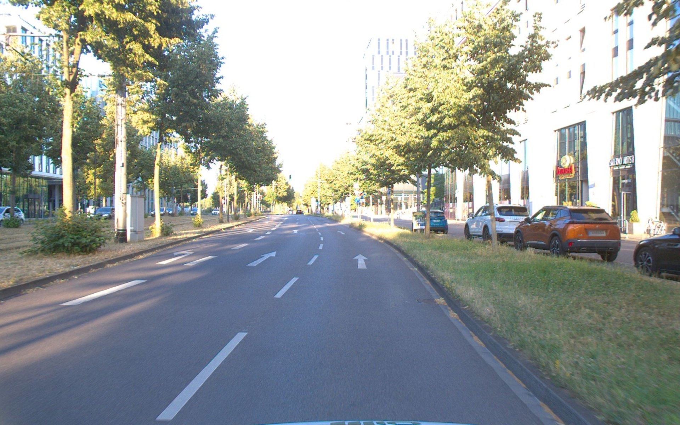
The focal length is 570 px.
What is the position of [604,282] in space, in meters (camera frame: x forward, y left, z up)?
(10.55, -4.78, -1.29)

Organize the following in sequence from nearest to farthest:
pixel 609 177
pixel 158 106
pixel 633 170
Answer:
pixel 158 106 → pixel 633 170 → pixel 609 177

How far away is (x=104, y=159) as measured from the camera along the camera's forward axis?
52.6m

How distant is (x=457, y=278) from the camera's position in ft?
36.8

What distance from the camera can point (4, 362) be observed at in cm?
563

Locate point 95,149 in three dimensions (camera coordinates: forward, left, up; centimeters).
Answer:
(4585, 2009, 454)

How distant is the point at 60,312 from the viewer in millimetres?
8343

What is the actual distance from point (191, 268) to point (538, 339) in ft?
33.0

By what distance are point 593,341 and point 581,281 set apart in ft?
16.1

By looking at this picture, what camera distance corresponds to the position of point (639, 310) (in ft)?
26.3

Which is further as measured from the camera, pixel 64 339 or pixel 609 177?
pixel 609 177

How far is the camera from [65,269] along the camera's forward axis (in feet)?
39.3

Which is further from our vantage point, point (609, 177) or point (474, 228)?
point (609, 177)

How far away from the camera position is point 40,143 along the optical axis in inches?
1659

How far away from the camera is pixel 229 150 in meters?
34.8

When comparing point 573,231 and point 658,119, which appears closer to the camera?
point 573,231

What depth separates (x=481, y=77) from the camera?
15172mm

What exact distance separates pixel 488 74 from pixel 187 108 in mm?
15156

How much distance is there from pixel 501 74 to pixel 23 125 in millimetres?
28914

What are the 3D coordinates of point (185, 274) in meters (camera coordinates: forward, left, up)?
(13.02, 3.64, -1.42)

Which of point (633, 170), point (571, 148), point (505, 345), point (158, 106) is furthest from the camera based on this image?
point (571, 148)

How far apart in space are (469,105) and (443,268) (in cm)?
432

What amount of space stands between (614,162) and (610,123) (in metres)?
2.38
